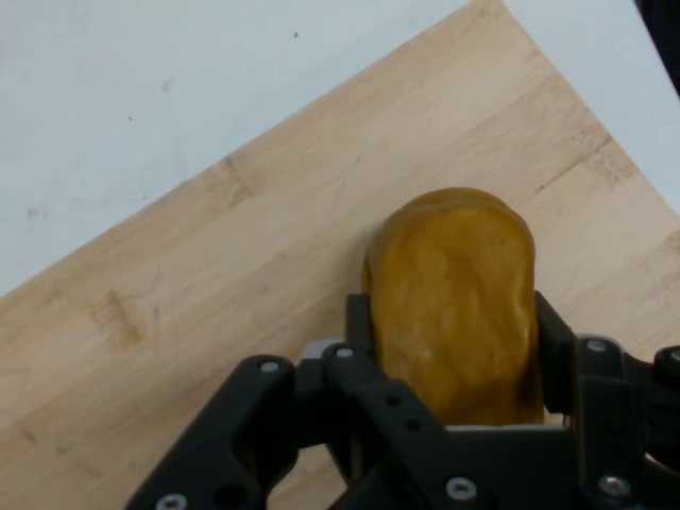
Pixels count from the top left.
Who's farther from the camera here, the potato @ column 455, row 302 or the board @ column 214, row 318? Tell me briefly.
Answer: The board.
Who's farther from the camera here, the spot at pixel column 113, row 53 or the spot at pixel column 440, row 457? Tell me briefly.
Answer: The spot at pixel column 113, row 53.
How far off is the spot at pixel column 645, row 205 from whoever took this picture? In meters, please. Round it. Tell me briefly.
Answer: It's 0.20 m away.
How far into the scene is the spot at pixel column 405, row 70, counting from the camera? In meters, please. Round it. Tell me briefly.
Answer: 0.22 m from the camera.
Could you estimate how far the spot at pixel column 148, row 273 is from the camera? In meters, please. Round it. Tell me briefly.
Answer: Maybe 0.21 m.
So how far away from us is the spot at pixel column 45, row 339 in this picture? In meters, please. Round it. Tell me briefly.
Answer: It's 0.21 m away.
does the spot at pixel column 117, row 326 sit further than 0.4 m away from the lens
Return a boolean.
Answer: false
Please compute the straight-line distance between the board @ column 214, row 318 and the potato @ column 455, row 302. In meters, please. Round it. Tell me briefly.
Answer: Somewhere around 0.08 m.
